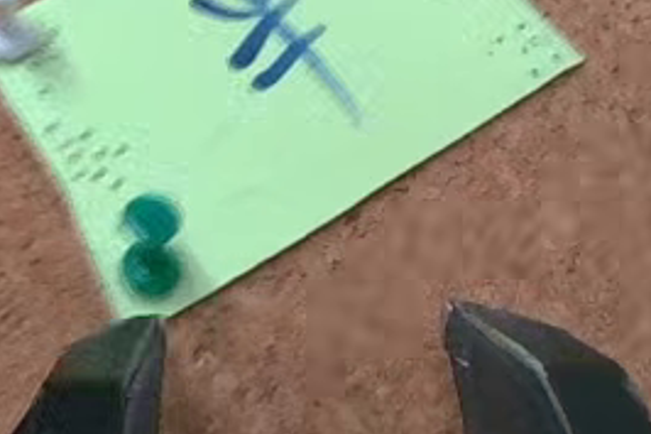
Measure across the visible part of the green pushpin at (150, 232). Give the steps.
Physical size ≈ 1.3 cm
Edges: (150, 194), (150, 297)
Size in the image = 297 − 194 = 103 px
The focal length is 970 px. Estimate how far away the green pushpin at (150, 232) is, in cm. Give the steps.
Depth = focal length × physical size ÷ size in the image = 970 × 1.3 ÷ 103 = 12.2 cm
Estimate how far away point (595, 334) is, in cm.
12.4
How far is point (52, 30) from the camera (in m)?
0.140
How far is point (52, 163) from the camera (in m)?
0.130
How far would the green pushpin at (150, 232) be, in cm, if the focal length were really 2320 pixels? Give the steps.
Depth = focal length × physical size ÷ size in the image = 2320 × 1.3 ÷ 103 = 29.3 cm
